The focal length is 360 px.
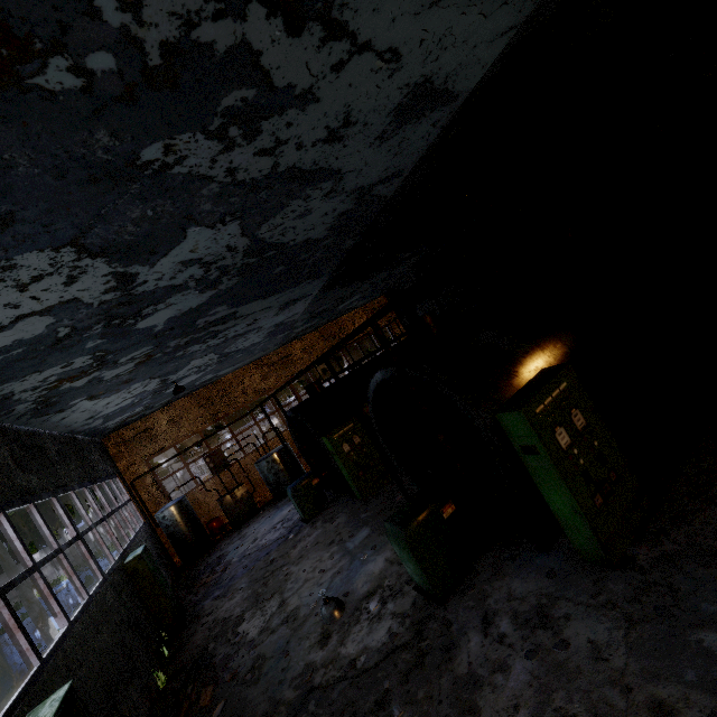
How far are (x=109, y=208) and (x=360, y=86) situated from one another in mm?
3224

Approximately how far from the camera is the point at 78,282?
4844 mm

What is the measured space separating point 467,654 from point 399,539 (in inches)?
67.9

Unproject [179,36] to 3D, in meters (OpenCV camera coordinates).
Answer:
(-1.36, -2.45, 2.72)

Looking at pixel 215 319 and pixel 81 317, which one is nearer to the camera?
pixel 81 317

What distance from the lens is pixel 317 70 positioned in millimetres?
3736

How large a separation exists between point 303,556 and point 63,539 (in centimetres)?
4054

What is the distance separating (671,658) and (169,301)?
8584 millimetres

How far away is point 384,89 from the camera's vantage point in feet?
15.1

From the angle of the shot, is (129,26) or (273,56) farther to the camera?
(273,56)

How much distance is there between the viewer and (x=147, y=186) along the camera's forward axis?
3930mm

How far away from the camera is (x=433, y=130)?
639 centimetres

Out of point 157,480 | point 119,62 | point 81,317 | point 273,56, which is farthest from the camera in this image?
point 157,480

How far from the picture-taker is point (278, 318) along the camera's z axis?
13.6 m

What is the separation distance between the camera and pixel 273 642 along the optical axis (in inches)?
287

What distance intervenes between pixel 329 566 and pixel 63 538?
138 ft

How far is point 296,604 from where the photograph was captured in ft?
26.8

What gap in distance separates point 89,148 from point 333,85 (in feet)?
8.50

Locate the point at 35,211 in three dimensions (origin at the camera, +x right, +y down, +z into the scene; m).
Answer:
(-3.10, -1.41, 3.44)

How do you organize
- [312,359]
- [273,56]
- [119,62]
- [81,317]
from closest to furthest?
[119,62]
[273,56]
[81,317]
[312,359]

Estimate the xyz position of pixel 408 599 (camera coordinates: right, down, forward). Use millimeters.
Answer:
(876, 4243, 6301)

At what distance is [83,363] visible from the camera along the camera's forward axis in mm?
7422

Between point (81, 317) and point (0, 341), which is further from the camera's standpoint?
point (81, 317)
